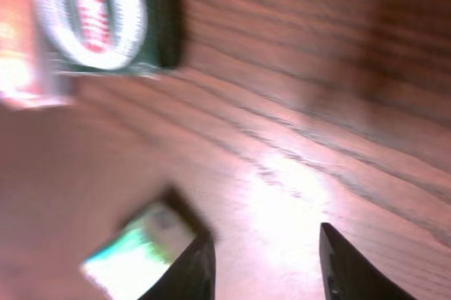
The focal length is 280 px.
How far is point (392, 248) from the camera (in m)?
0.144
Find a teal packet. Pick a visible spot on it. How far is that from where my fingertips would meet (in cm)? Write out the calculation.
Where the fingertips would meet: at (258, 249), depth ≈ 9.5 cm
Teal packet: at (113, 33), depth ≈ 12.6 cm
Ahead = object depth − fingertip depth = 12.6 − 9.5 = 3.1 cm
Right of the fingertips ≈ -6.6 cm
Down from the fingertips ≈ -8.7 cm
Total distance = √(ahead² + right² + down²) = √(3.1² + (-6.6)² + (-8.7)²) = 11.4 cm
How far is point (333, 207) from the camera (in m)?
0.147
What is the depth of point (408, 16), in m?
0.109
